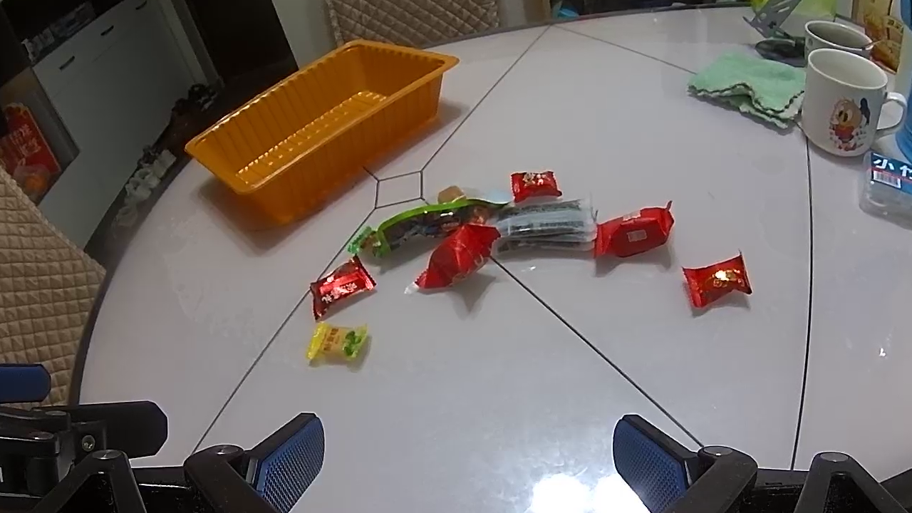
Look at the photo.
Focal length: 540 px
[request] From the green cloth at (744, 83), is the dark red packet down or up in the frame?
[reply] down
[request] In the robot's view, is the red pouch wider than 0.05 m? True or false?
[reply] false
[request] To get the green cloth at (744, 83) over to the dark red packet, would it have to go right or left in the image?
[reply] left
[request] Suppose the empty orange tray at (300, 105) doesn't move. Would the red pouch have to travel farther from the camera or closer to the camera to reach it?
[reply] farther
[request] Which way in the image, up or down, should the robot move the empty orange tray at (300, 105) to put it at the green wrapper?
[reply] down
